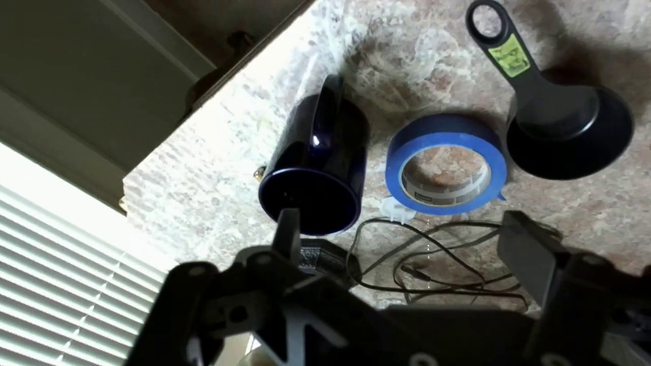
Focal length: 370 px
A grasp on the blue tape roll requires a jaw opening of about 10.2 centimetres.
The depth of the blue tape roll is 31.2 centimetres.
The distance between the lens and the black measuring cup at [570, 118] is 30.1 centimetres.
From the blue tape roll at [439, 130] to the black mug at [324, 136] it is 10.7 centimetres.
